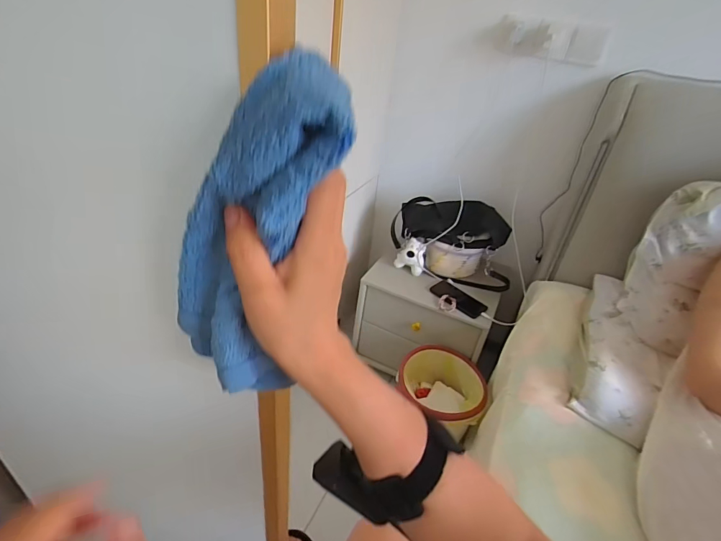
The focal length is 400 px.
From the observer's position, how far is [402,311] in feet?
4.071

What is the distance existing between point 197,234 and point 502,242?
3.702ft

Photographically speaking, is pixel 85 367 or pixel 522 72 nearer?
pixel 85 367

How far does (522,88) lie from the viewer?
3.399 ft

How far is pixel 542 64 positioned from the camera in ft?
3.224

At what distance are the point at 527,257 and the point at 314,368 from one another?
1.218 metres

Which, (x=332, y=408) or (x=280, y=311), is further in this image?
(x=332, y=408)

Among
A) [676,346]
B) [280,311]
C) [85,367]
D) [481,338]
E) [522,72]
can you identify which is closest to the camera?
[280,311]

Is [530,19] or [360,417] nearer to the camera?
[360,417]

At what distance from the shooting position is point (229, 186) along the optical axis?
206 millimetres

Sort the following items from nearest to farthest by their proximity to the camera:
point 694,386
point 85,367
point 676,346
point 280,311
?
1. point 280,311
2. point 85,367
3. point 694,386
4. point 676,346

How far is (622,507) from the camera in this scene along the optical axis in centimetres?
67.6

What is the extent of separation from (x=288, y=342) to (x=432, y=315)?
1.001 metres

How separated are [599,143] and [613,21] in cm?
28.1

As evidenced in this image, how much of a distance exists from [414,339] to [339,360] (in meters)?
1.026

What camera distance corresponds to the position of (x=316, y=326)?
0.242 meters

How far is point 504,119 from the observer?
1.092 metres

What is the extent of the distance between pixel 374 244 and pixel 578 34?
3.107 ft

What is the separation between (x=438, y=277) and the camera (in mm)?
1285

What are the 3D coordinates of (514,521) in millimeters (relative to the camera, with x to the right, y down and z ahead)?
(107, 176, 281)

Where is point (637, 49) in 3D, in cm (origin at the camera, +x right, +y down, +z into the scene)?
(66.0, -52.6, 96.0)

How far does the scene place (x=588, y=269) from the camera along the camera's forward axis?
1089mm

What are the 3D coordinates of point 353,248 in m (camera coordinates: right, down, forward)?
(-0.026, -0.084, 1.541)
